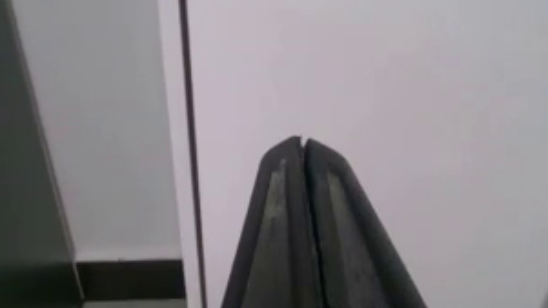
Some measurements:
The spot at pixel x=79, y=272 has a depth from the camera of 63.8 centimetres.
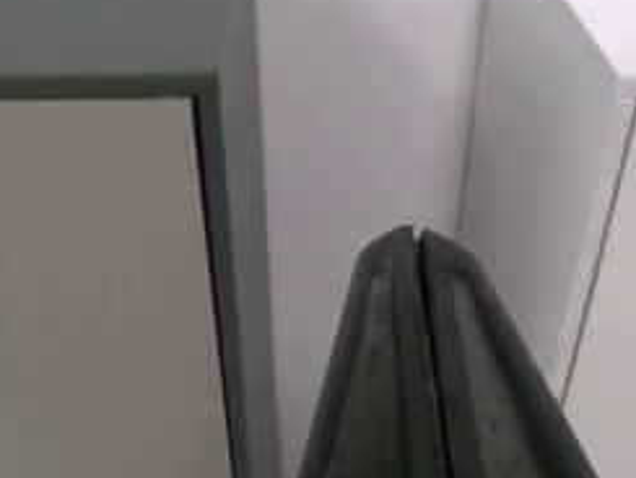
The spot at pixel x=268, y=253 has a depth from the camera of 64.6 centimetres.
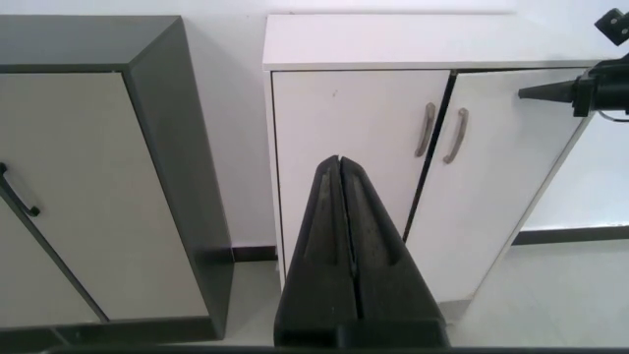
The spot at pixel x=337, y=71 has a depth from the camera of 37.5 centimetres.
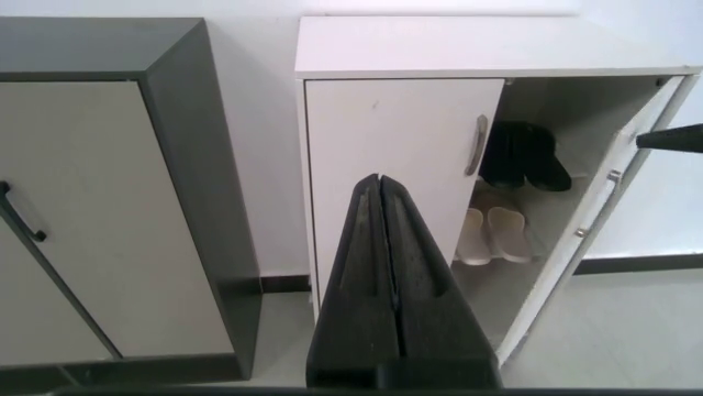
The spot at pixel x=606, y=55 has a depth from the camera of 42.0 centimetres.
